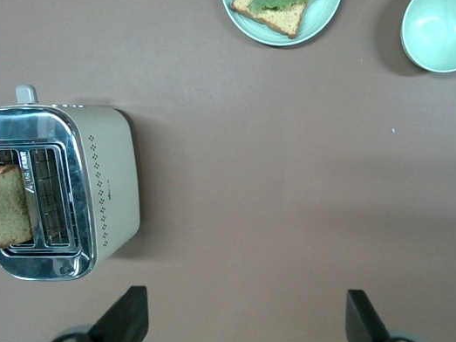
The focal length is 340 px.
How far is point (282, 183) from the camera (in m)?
0.624
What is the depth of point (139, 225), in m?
0.637
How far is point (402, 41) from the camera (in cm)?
53.0
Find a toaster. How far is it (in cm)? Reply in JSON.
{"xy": [72, 150], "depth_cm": 45.1}
